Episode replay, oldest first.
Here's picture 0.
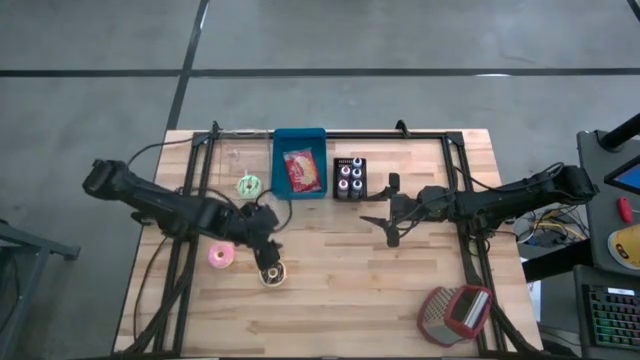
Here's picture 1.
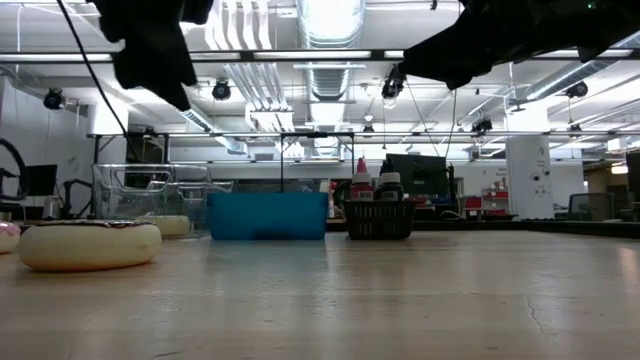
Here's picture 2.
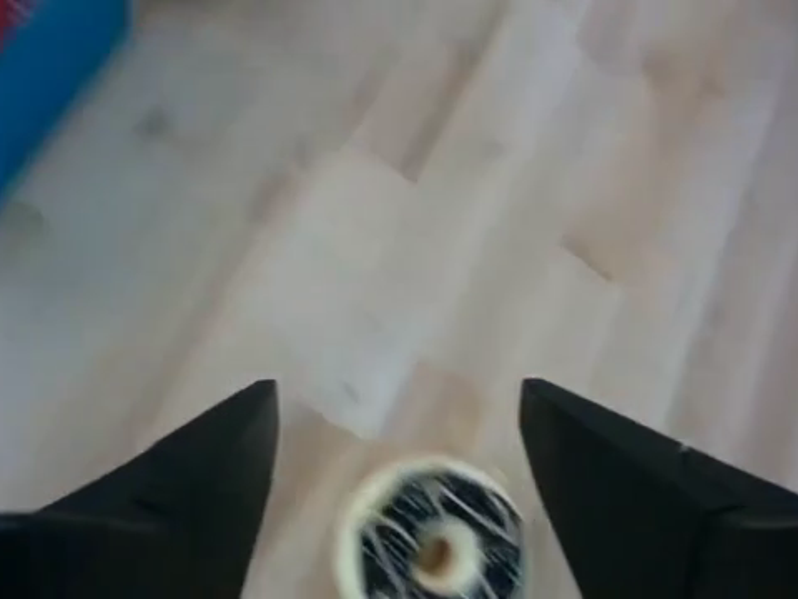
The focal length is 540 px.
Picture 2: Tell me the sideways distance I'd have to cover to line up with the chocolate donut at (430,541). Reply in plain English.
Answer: It comes to 22 mm to the right.
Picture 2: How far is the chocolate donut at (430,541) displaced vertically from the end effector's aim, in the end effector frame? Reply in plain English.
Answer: A correction of 114 mm down.
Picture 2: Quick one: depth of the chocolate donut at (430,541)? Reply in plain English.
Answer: Roughly 224 mm from the viewpoint.
